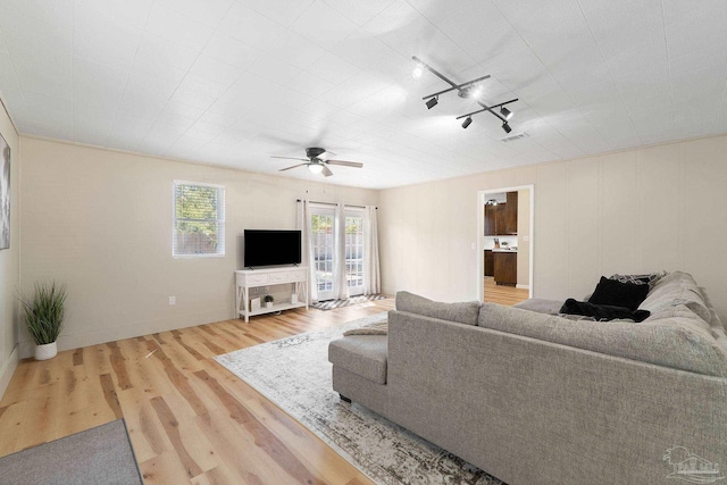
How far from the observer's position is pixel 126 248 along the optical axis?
13.9 feet

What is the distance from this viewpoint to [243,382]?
2945mm

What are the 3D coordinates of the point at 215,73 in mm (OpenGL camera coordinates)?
(-1082, 1236, -2281)

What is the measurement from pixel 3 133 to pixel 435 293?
20.6 ft

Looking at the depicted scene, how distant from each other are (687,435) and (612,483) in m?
0.36

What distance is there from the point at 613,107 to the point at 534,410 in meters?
2.87

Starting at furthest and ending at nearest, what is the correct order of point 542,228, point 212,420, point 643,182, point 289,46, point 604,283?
1. point 542,228
2. point 643,182
3. point 604,283
4. point 212,420
5. point 289,46

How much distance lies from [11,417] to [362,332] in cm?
274

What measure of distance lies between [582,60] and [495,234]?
7617mm

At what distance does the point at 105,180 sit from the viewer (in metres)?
4.07

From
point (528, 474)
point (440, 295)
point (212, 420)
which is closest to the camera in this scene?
point (528, 474)

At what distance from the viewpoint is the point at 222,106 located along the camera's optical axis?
2834mm

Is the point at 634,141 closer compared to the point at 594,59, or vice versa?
the point at 594,59

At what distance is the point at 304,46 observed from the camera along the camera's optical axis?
1968 mm

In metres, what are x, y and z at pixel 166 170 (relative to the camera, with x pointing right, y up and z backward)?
(-2.89, 1.05, -4.59)

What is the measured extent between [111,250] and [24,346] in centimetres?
133

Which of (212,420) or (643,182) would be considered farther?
(643,182)

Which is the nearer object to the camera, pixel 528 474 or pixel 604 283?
pixel 528 474

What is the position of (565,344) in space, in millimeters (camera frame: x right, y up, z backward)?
(962, -488, -1490)

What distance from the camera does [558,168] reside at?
4820 mm

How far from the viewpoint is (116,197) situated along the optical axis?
416cm

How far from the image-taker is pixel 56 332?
3564mm

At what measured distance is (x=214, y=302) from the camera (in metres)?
5.05
